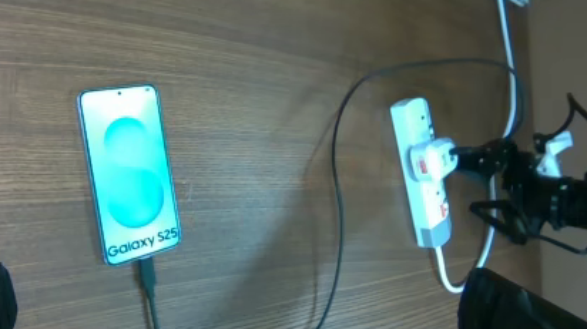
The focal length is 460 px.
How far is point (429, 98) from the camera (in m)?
0.668
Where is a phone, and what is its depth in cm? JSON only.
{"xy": [118, 110], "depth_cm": 38.3}
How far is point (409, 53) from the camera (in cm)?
64.6
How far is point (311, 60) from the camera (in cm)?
53.0
